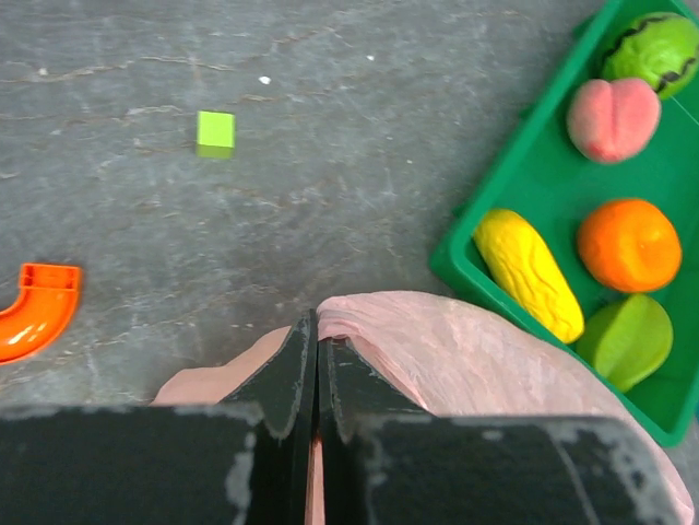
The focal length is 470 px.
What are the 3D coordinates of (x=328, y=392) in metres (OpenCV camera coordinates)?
(-0.004, 0.024, 0.087)

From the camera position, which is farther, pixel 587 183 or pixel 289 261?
pixel 587 183

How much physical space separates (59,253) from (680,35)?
0.531m

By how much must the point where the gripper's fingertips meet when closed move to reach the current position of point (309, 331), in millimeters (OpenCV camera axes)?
(-1, -1, -24)

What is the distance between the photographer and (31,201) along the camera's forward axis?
30.4 cm

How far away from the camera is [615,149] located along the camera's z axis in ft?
1.370

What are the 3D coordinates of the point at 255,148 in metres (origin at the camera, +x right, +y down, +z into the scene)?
(-0.073, -0.088, 0.362)

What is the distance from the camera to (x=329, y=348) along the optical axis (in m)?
0.111

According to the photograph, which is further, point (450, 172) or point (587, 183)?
point (587, 183)

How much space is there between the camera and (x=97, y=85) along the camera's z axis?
33.0 cm

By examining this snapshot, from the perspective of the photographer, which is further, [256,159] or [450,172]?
[450,172]

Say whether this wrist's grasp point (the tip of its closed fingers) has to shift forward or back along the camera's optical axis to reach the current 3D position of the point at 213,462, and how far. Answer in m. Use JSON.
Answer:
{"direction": "back", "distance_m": 0.118}

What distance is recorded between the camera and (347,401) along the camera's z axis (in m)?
0.082

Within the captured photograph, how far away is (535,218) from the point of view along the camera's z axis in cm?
43.8

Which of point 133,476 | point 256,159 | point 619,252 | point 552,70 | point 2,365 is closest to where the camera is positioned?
point 133,476

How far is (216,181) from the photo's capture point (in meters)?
0.348

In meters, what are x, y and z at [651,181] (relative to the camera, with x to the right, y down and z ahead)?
(0.307, -0.083, 0.495)

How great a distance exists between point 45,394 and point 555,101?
430mm

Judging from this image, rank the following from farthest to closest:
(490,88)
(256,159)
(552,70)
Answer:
1. (552,70)
2. (490,88)
3. (256,159)

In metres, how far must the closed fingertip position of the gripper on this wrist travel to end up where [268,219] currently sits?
0.220

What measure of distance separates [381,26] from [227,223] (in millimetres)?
226

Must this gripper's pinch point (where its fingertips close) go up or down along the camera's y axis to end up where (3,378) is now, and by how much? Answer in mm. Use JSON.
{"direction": "down", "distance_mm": 54}

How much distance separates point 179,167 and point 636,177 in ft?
1.437

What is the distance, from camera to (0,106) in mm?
306

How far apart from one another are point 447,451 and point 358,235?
349 mm

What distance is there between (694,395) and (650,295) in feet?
0.357

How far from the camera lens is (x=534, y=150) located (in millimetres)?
449
